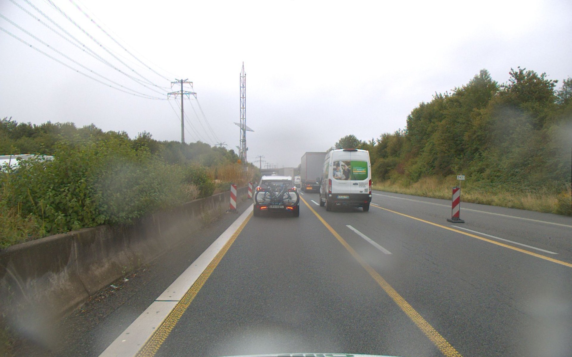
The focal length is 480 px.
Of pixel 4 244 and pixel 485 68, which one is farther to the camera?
pixel 485 68

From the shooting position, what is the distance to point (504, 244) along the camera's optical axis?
1117cm

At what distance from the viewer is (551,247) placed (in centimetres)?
1080

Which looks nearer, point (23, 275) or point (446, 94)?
point (23, 275)

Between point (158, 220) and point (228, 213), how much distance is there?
10452mm

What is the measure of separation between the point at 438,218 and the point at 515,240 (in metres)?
6.42

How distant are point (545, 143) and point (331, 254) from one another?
29.0 meters

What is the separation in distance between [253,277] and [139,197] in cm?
235

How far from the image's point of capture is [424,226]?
51.5ft

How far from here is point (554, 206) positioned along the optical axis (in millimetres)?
22373

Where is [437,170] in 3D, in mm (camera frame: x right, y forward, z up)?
(17172, 56338, 620)

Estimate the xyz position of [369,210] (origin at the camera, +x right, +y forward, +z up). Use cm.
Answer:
(363, 2223, -155)

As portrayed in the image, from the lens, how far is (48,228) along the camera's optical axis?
251 inches

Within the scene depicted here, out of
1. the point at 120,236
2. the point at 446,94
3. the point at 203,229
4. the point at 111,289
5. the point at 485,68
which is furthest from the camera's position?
the point at 446,94

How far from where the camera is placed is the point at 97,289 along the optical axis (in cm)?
605

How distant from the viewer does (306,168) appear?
47512mm

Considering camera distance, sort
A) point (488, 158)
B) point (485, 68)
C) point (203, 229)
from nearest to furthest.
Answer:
point (203, 229), point (488, 158), point (485, 68)

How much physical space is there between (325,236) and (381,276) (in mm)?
5234

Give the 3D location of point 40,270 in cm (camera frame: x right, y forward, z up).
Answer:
(-258, 496, -93)

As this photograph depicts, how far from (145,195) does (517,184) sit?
95.6 ft

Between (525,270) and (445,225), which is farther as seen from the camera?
(445,225)

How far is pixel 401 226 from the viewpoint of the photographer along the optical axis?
15.3 m

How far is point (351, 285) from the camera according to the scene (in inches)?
272
